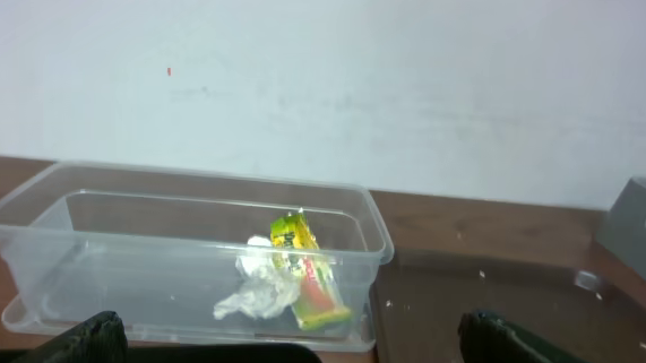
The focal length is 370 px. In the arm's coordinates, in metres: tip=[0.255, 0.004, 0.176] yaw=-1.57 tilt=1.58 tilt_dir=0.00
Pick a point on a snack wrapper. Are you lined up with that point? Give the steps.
Snack wrapper: pixel (319, 310)
Spot straight below the gripper: below the picture
Gap right in the picture: about 0.042 m
Gap up in the picture: about 0.170 m
Picture right, in the arm's axes = (cos(yaw), sin(yaw)) = (cos(-1.57), sin(-1.57)) = (0.001, -1.000)
Picture up, in the arm's axes = (-sin(yaw), cos(yaw)) = (1.000, 0.001)
Move = gap right * picture right + gap up * picture up = 0.042 * (0.001, -1.000) + 0.170 * (1.000, 0.001) = (0.170, -0.042) m
New position = tip + move = (0.255, 0.004) + (0.170, -0.042) = (0.425, -0.038) m
Length of the move = sqrt(0.170^2 + (-0.042)^2) = 0.175 m
Lined up (within 0.02 m)? 0.175 >= 0.02, so no
